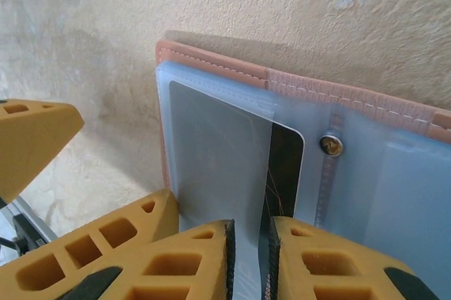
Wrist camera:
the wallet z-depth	7.3 centimetres
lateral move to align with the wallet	3.4 centimetres to the right
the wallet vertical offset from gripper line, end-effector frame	2.8 centimetres up
